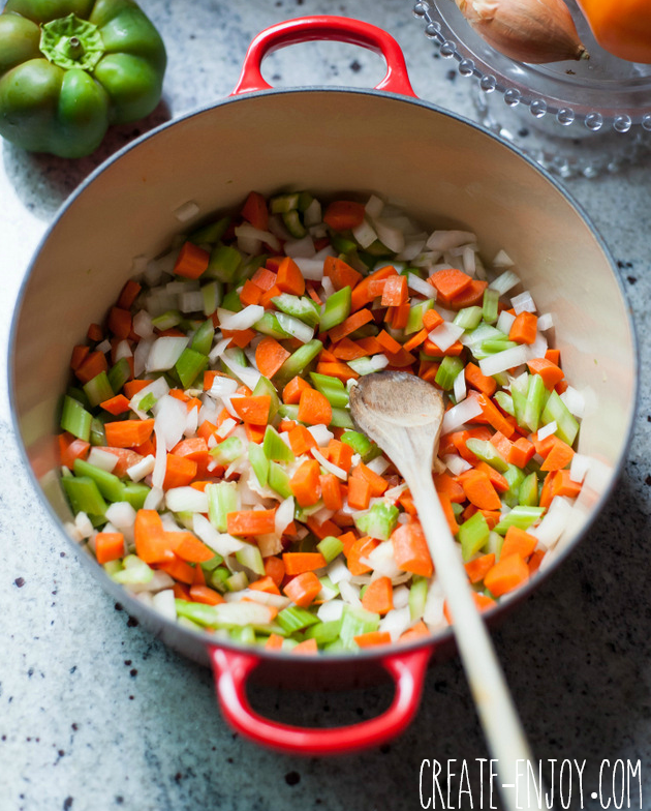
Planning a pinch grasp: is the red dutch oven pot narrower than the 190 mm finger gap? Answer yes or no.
No.
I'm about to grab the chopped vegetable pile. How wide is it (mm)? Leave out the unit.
218
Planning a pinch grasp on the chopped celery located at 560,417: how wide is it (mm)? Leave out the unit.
12
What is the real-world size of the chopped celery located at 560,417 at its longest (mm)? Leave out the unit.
33
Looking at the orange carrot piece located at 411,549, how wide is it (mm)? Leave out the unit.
14
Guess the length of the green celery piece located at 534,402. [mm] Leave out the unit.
24
